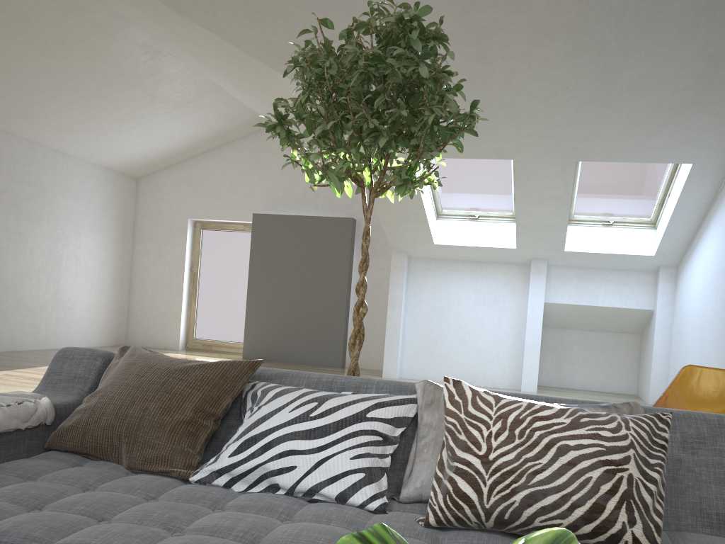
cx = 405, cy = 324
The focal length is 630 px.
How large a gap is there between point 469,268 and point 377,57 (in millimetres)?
6522

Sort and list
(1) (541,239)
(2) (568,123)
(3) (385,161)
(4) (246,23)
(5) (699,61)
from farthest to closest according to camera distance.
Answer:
(1) (541,239), (2) (568,123), (4) (246,23), (5) (699,61), (3) (385,161)

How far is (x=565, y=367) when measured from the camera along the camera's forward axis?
8976 mm

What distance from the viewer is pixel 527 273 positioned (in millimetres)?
8258

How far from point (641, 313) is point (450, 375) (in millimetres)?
2596

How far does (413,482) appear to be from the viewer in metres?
1.61

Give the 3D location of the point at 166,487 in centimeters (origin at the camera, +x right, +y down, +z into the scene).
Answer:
(-61, 42, 160)

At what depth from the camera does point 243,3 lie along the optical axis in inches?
192

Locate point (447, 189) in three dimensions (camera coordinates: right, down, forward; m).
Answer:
(0.50, -1.62, 7.59)

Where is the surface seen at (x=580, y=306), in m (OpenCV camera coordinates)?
(2.26, -0.23, 8.16)

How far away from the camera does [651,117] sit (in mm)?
5363

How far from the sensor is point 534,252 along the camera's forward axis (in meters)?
7.93

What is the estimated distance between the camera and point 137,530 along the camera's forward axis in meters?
1.28

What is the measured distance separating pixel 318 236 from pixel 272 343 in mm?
1782

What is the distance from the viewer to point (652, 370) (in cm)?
777

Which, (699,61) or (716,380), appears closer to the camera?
(716,380)

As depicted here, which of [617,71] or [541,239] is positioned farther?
[541,239]

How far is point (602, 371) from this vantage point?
886 centimetres

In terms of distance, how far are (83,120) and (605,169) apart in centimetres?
654

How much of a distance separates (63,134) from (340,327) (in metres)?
4.51

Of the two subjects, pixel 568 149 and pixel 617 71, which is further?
pixel 568 149

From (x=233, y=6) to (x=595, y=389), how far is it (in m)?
6.61

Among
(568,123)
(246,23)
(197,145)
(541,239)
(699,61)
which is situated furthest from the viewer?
(197,145)
